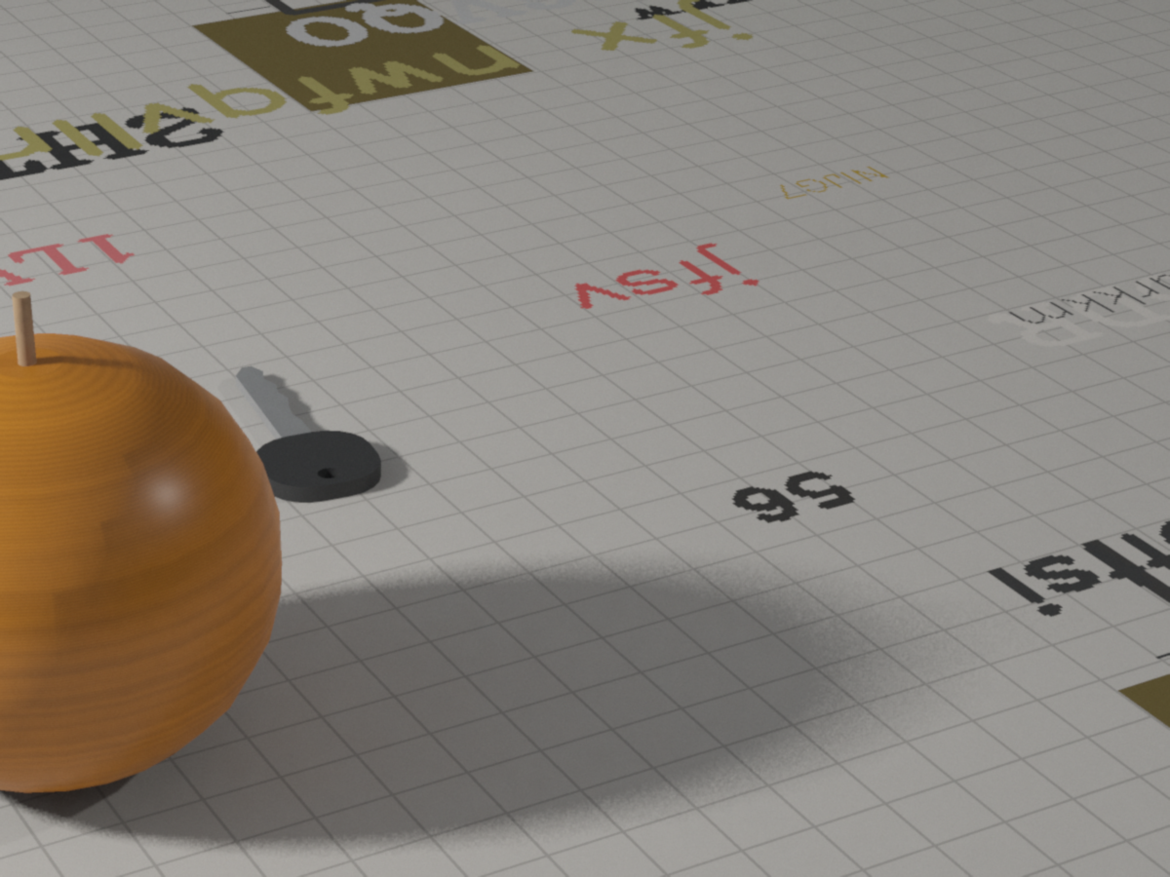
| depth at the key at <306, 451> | 51 centimeters. |
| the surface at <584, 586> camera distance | 47 centimeters. |
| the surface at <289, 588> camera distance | 47 centimeters. |
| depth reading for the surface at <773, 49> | 71 centimeters. |
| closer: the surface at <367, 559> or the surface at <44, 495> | The surface at <44, 495>. |
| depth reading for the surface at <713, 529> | 49 centimeters. |
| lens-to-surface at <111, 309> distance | 57 centimeters. |
